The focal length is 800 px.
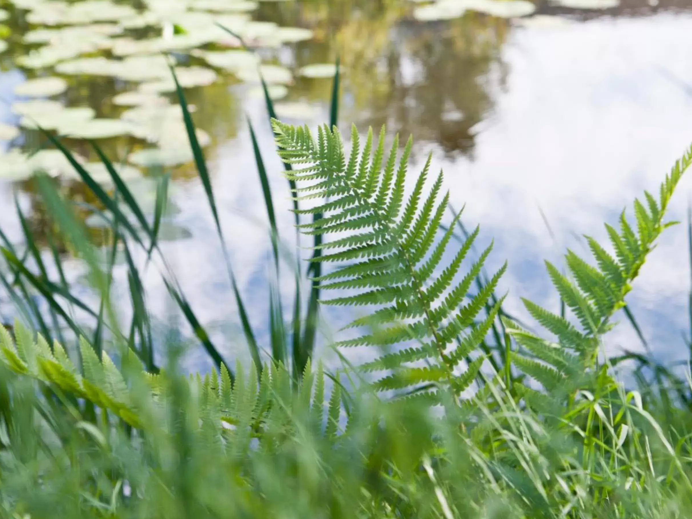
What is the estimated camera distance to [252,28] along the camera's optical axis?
304 centimetres

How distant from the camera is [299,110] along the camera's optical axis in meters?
2.34

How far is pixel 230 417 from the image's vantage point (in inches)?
24.9

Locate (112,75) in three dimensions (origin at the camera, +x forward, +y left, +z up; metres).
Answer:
(2.66, 0.77, 0.61)

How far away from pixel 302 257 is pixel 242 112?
0.97m

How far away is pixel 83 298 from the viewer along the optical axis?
1596 millimetres

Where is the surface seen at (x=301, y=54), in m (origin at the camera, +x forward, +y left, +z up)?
(2.84, 0.16, 0.72)

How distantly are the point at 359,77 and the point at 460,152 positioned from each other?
2.03ft

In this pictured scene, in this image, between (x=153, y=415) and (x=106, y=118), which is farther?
(x=106, y=118)

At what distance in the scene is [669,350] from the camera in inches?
54.6

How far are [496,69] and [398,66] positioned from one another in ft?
1.04

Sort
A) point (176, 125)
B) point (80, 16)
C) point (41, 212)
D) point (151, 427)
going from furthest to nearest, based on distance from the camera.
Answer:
point (80, 16) → point (176, 125) → point (41, 212) → point (151, 427)

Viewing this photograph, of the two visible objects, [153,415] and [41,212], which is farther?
[41,212]

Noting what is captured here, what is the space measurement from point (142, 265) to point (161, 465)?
1.23 m

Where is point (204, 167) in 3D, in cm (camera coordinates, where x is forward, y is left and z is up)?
(103, 18, 12)

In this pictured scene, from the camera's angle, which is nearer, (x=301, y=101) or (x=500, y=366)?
(x=500, y=366)

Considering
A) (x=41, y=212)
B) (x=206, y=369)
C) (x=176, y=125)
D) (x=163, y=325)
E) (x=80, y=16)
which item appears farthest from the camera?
(x=80, y=16)

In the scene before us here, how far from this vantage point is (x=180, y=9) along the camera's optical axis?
3256mm

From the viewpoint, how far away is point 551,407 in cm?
65

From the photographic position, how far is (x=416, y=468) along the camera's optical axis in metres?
0.65

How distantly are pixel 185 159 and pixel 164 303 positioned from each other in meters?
0.76

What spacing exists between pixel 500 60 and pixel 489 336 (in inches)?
60.4

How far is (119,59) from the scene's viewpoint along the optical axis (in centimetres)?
285
